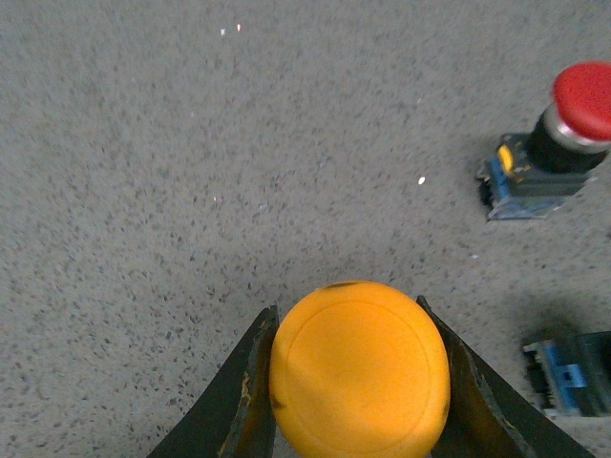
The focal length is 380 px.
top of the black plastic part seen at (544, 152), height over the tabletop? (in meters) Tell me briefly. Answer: It reaches 0.054 m.
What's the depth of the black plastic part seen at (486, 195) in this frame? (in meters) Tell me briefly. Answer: It's roughly 0.204 m from the lens.
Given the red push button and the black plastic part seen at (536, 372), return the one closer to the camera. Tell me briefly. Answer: The red push button is nearer the lens.
